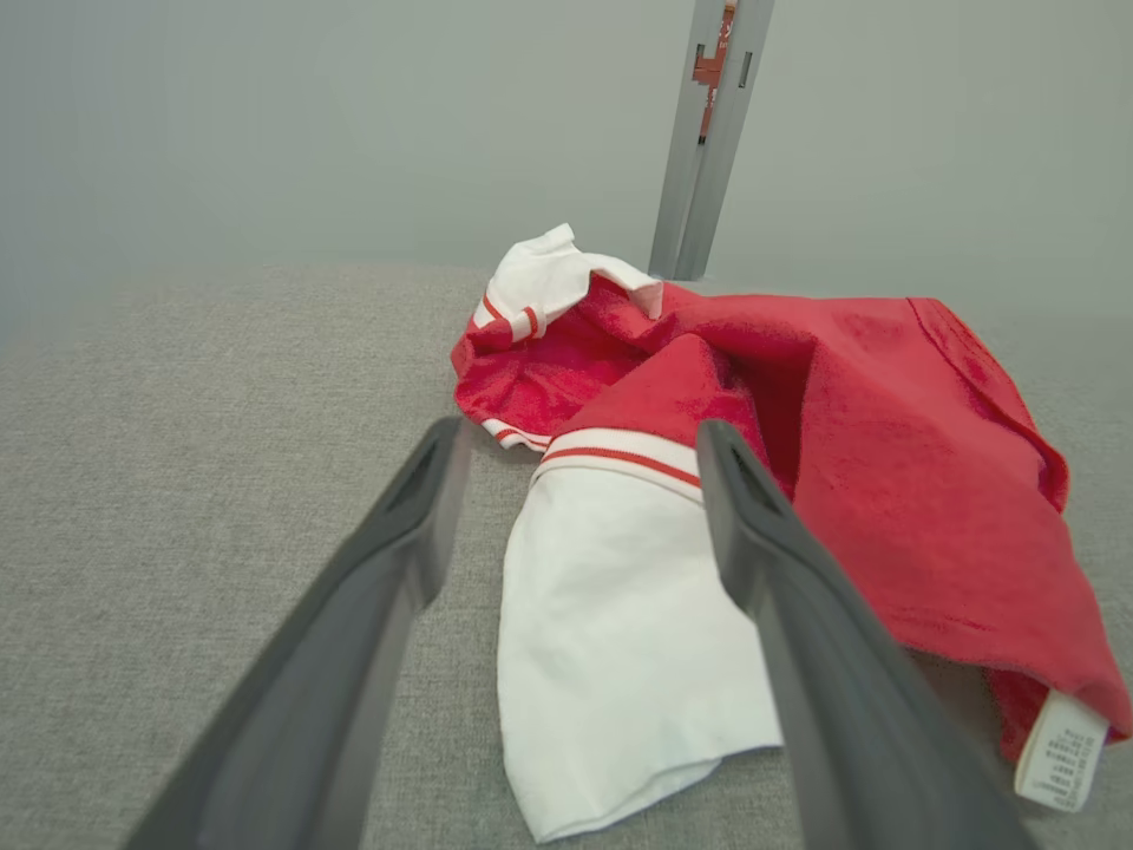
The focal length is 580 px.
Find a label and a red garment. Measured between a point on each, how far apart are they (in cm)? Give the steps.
Label: pixel (1061, 757), depth ≈ 15.5 cm
Red garment: pixel (862, 391), depth ≈ 18.7 cm
Gap in the image plane ≈ 11.3 cm
Depth gap = 18.7 - 15.5 = 3.2 cm
Distance = √(gap in the image plane² + depth gap²) = √(11.3² + 3.2²) = 11.7 cm
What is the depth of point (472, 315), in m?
0.329
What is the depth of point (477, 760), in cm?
16.2
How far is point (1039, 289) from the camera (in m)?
0.794
